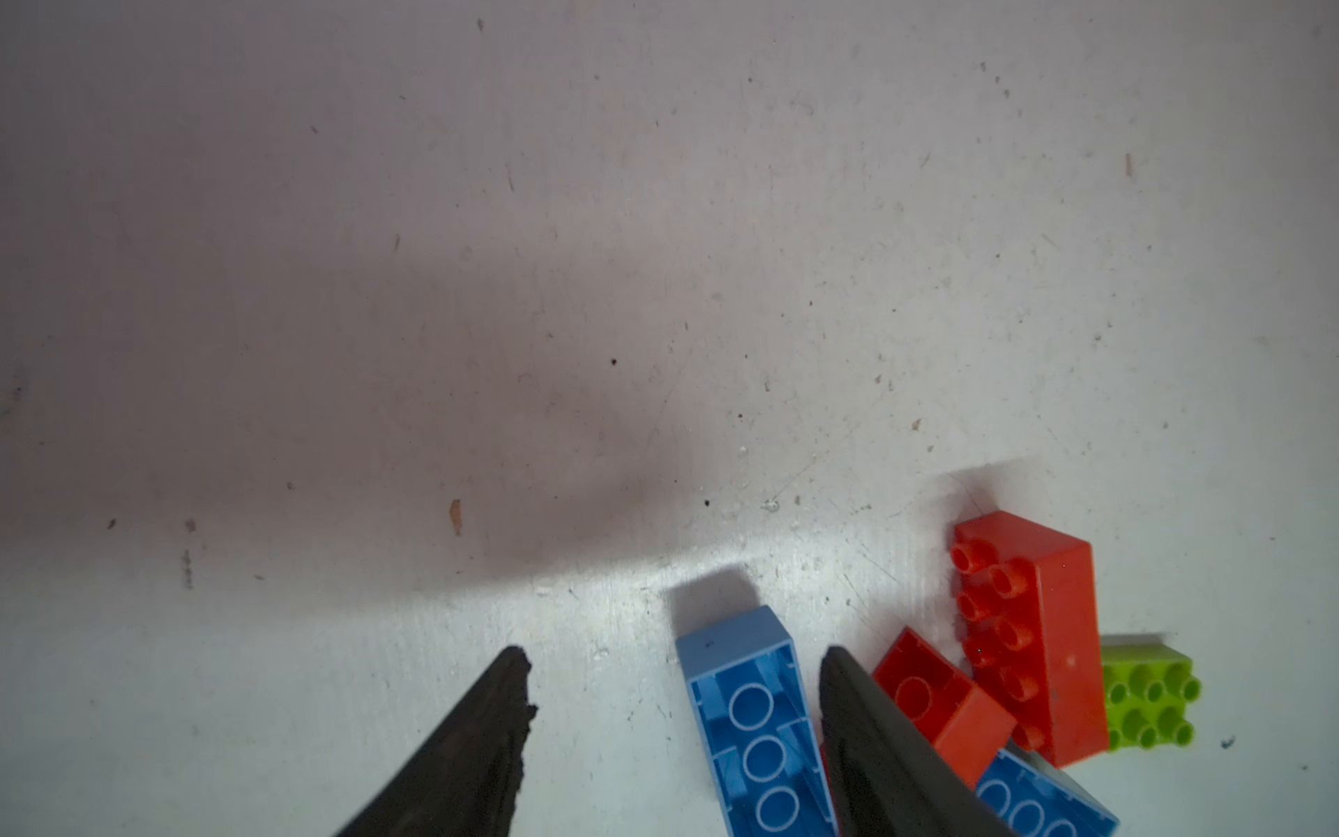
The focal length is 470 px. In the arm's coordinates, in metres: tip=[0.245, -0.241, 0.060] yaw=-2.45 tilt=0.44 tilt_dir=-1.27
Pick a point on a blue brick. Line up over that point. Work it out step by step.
Blue brick: pixel (736, 658)
Spot straight below the gripper: (638, 574)
Error right in the image: about 0.023 m
Error up in the image: about -0.014 m
Image right, in the arm's axes = (cos(yaw), sin(yaw)) = (cos(-2.45), sin(-2.45)) = (-0.770, -0.638)
Image up, in the arm's axes = (-sin(yaw), cos(yaw)) = (0.638, -0.770)
Move = error right * image right + error up * image up = 0.023 * (-0.770, -0.638) + (-0.014) * (0.638, -0.770) = (-0.027, -0.004) m
New position = tip + move = (0.245, -0.241) + (-0.027, -0.004) = (0.218, -0.245) m
Distance to move = sqrt((-0.027)^2 + (-0.004)^2) = 0.027 m
Lined up before moving (within 0.02 m)? 0.027 >= 0.02, so no
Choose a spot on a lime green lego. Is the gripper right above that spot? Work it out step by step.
Lime green lego: pixel (1151, 681)
Spot straight below the gripper: (638, 574)
Error right in the image: about 0.179 m
Error up in the image: about -0.043 m
Image right, in the arm's axes = (cos(yaw), sin(yaw)) = (cos(-2.45), sin(-2.45)) = (-0.770, -0.638)
Image up, in the arm's axes = (-sin(yaw), cos(yaw)) = (0.638, -0.770)
Move = error right * image right + error up * image up = 0.179 * (-0.770, -0.638) + (-0.043) * (0.638, -0.770) = (-0.165, -0.081) m
New position = tip + move = (0.245, -0.241) + (-0.165, -0.081) = (0.080, -0.322) m
Distance to move = sqrt((-0.165)^2 + (-0.081)^2) = 0.184 m
Lined up (within 0.02 m)? 0.184 >= 0.02, so no
